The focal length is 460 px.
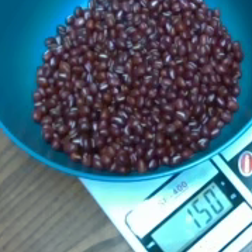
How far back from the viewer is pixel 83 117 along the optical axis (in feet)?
0.921

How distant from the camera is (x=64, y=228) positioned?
1.039 ft

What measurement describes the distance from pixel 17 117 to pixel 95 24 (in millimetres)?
84

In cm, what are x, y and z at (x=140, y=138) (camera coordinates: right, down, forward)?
(0.9, 0.7, 26.8)

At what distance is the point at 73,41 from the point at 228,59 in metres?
0.101

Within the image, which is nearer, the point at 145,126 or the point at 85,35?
the point at 145,126

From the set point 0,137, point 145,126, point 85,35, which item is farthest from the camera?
point 0,137

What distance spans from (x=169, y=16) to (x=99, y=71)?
0.193ft

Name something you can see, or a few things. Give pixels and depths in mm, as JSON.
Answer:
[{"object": "scale", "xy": [211, 203], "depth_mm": 290}]

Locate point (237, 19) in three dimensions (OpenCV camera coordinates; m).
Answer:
(0.071, -0.069, 0.285)

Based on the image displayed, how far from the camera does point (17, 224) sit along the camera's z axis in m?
0.322

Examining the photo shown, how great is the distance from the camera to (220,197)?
0.290 m

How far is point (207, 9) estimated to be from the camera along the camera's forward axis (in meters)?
0.294

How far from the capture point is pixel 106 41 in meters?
0.299

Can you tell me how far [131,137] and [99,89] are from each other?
0.042m

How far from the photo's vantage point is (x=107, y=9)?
0.307 m

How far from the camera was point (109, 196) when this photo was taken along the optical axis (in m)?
0.298
